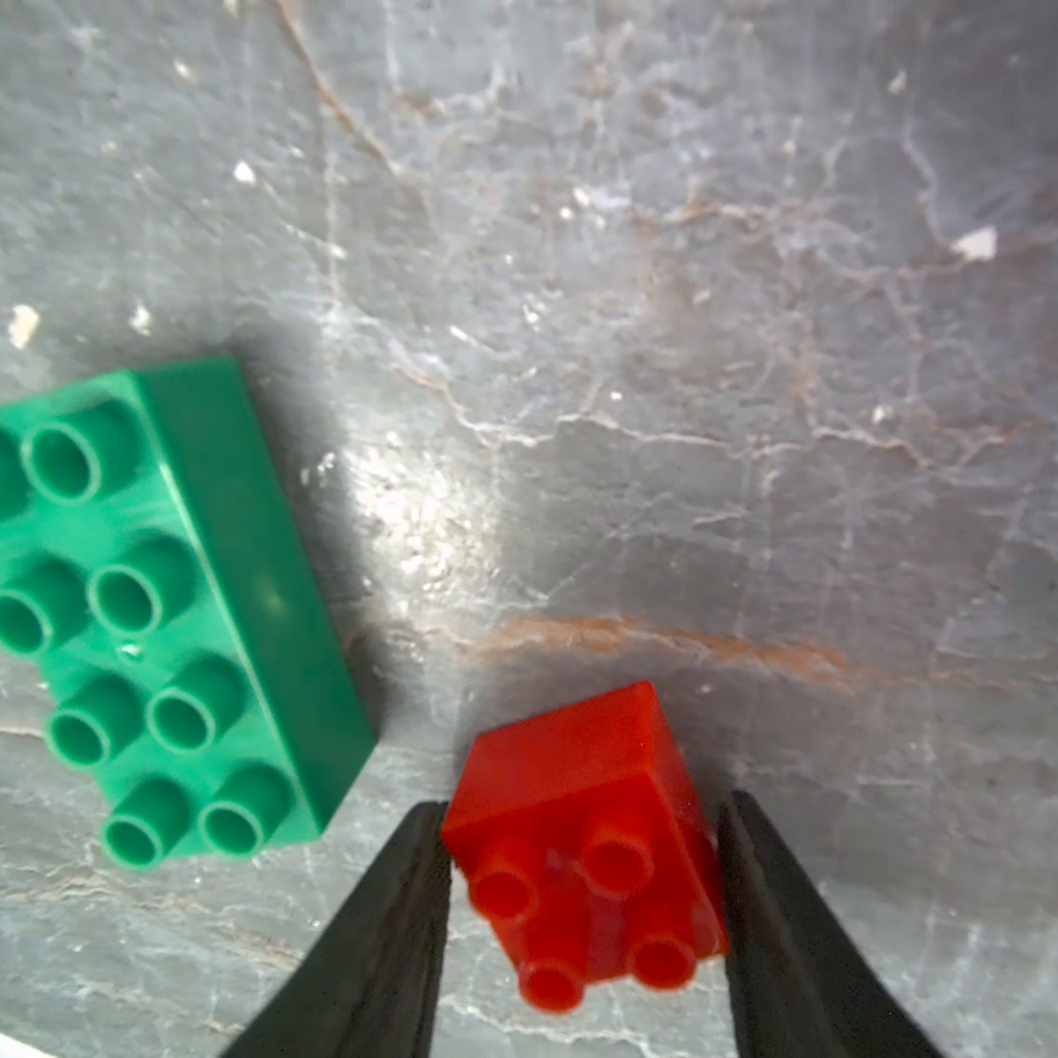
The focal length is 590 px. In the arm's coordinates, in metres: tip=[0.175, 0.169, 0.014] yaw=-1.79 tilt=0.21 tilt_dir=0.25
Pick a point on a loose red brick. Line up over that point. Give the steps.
Loose red brick: at (583, 870)
Going straight down, the gripper lands at: (582, 854)
Error right in the image ≈ 0.002 m
Error up in the image ≈ 0.013 m (measured parallel to the ground, though from here the point appears below the landing spot)
Image right, in the arm's axes = (cos(yaw), sin(yaw)) = (cos(-1.79), sin(-1.79)) = (-0.217, -0.976)
Image up, in the arm's axes = (-sin(yaw), cos(yaw)) = (0.976, -0.217)
Move = error right × image right + error up × image up = 0.002 × (-0.217, -0.976) + 0.013 × (0.976, -0.217) = (0.012, -0.005) m
Goal = tip + move = (0.175, 0.169) + (0.012, -0.005) = (0.187, 0.164) m
Distance to move = √(0.012² + (-0.005)²) = 0.013 m
Lined up to begin with (within 0.02 m)? 0.013 < 0.02, so yes
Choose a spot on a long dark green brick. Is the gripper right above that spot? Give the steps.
Long dark green brick: at (148, 604)
Going straight down, the gripper lands at: (582, 854)
Error right in the image ≈ -0.054 m
Error up in the image ≈ 0.043 m
Image right, in the arm's axes = (cos(yaw), sin(yaw)) = (cos(-1.79), sin(-1.79)) = (-0.217, -0.976)
Image up, in the arm's axes = (-sin(yaw), cos(yaw)) = (0.976, -0.217)
Move = error right × image right + error up × image up = -0.054 × (-0.217, -0.976) + 0.043 × (0.976, -0.217) = (0.054, 0.043) m
Goal = tip + move = (0.175, 0.169) + (0.054, 0.043) = (0.229, 0.212) m
Distance to move = √(0.054² + 0.043²) = 0.069 m
Lined up (within 0.02 m)? 0.069 ≥ 0.02, so no
